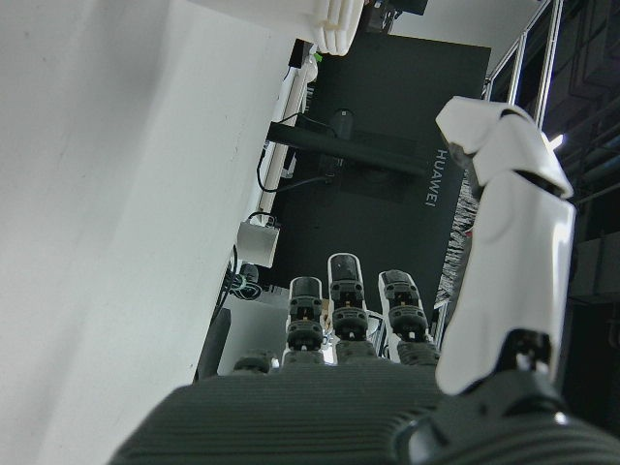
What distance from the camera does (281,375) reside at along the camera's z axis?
4.69 inches

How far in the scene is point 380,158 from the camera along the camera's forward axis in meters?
0.76

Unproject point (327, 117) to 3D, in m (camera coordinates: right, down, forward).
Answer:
(0.032, -0.226, 0.861)

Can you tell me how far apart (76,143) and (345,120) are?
659 millimetres

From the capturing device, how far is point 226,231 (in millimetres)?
556

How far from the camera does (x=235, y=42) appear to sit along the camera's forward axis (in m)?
0.42

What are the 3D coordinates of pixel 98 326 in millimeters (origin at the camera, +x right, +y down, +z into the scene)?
(-141, 60, 297)

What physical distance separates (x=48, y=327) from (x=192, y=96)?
0.20 metres

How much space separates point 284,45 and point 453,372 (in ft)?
1.93

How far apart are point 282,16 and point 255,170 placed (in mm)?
384

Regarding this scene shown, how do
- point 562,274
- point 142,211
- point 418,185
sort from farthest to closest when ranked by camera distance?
point 418,185 → point 142,211 → point 562,274

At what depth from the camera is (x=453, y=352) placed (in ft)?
0.35

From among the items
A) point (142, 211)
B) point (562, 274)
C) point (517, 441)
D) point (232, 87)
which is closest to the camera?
point (517, 441)

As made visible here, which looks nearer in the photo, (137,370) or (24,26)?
(24,26)

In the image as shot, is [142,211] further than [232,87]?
No

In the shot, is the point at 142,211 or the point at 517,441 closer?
the point at 517,441

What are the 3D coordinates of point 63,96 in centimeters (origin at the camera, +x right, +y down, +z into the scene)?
(-11.6, -6.5, 20.9)

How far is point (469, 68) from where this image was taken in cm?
83.4

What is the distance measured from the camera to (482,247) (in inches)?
4.35

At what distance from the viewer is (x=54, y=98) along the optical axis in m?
0.20

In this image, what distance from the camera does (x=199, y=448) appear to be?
9.6 centimetres

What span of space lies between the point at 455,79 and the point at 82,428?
2.616ft

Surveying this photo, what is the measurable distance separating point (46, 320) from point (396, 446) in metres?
0.22
